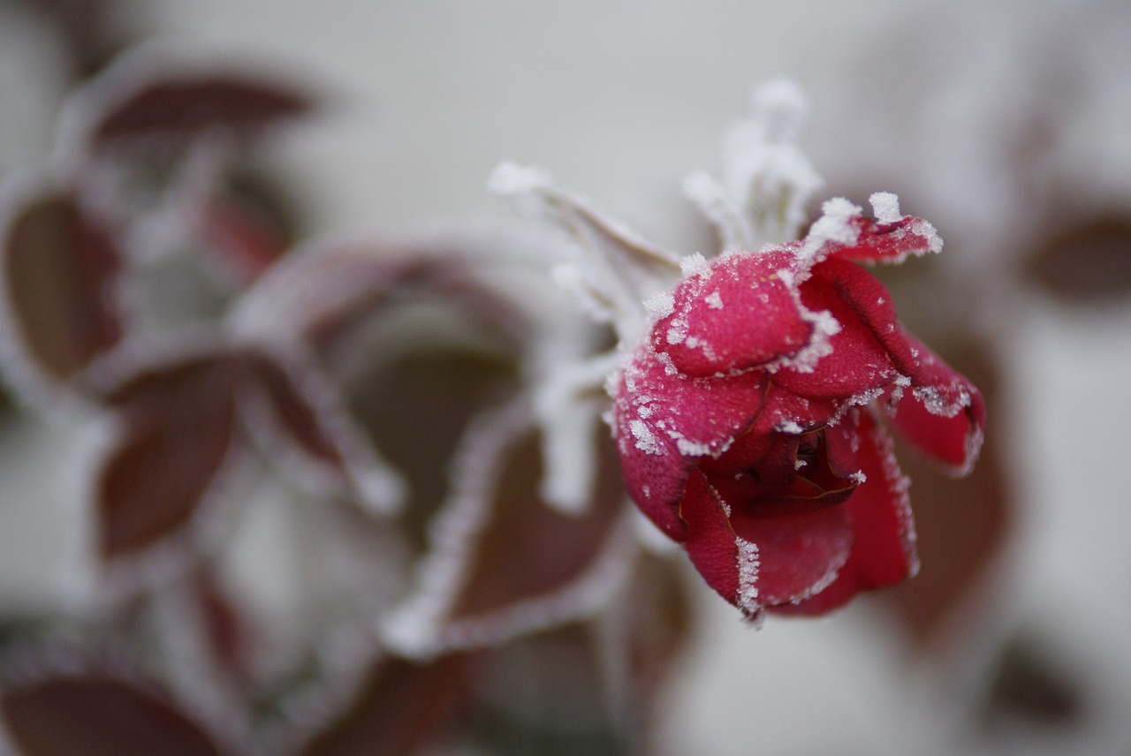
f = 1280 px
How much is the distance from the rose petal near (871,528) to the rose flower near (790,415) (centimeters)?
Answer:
approximately 2.0 cm
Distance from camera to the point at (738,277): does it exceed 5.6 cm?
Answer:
yes
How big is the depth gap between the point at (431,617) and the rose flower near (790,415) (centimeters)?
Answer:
approximately 6.0 cm
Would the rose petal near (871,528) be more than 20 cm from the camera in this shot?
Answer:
no
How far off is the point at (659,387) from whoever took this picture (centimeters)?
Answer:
approximately 11.5 cm
